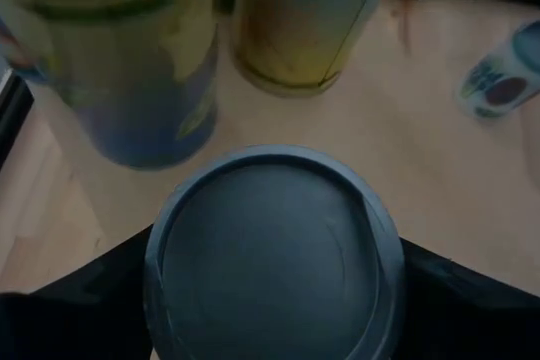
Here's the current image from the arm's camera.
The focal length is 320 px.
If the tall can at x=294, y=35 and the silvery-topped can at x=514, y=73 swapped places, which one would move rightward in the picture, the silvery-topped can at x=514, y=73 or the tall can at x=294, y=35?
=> the tall can
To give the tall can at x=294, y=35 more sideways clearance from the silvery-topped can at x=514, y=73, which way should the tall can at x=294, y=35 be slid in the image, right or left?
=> left
